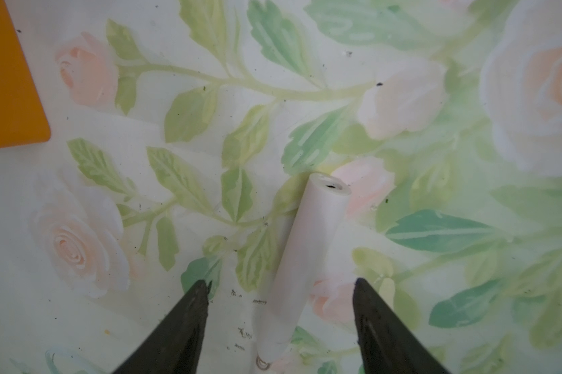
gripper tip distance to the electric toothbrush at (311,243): 37 mm
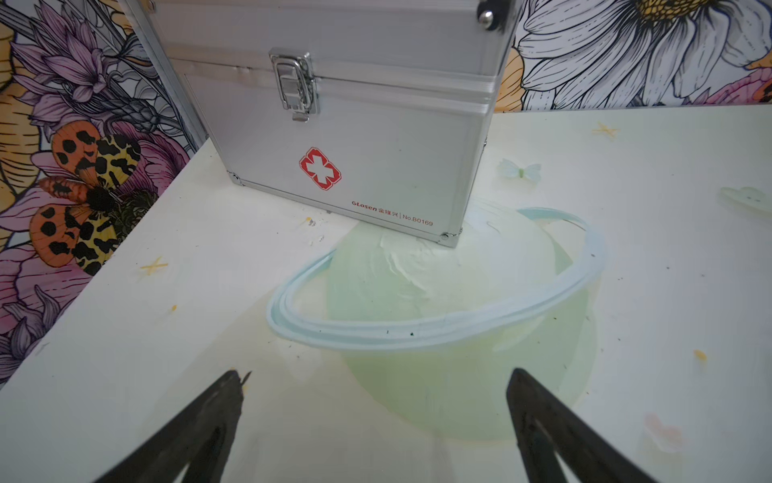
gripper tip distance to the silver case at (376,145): 141 mm
